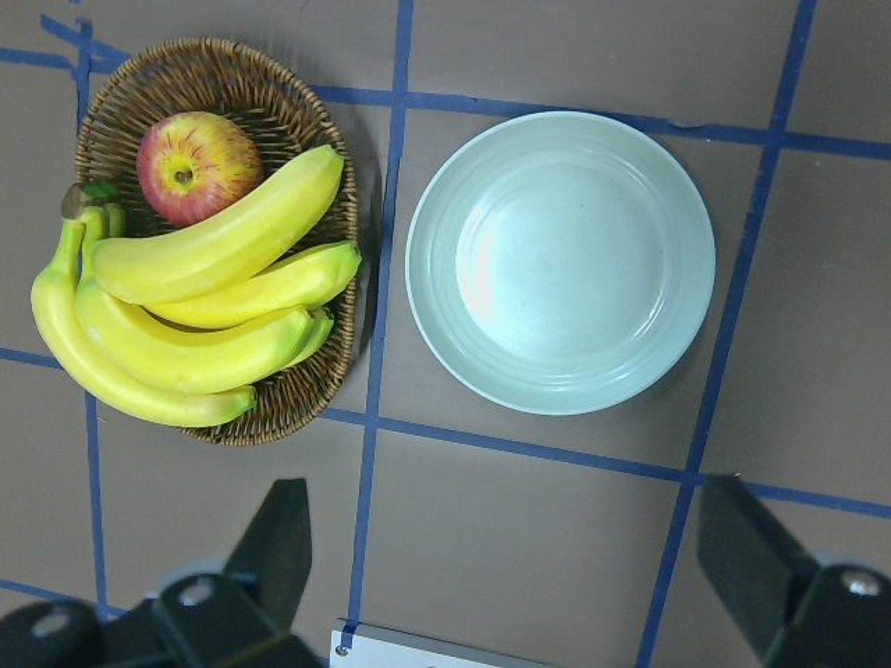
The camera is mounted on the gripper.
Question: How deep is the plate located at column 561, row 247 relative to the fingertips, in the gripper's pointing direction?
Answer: 28.7 cm

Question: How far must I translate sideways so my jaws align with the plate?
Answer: right 5.1 cm

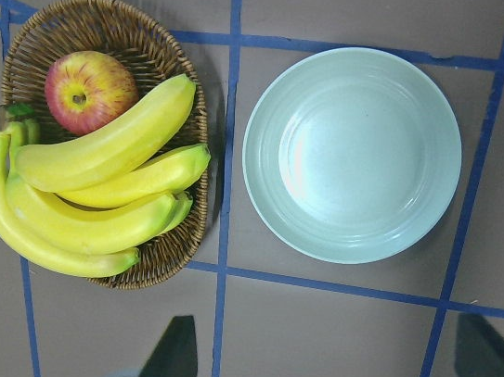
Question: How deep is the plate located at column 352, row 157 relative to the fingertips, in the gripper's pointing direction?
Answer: 26.5 cm

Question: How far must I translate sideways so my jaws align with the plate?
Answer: right 3.7 cm

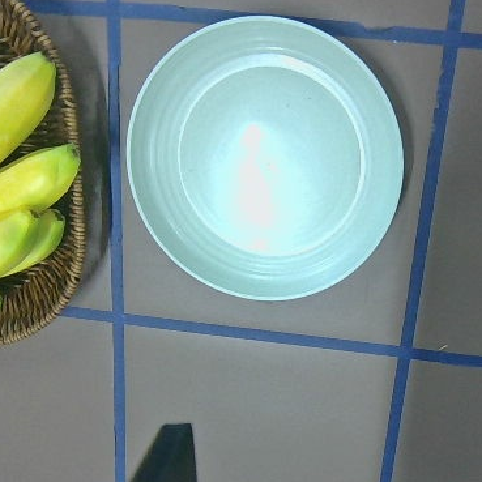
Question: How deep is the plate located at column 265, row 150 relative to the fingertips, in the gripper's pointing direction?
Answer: 30.4 cm

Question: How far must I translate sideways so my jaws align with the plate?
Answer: left 6.7 cm

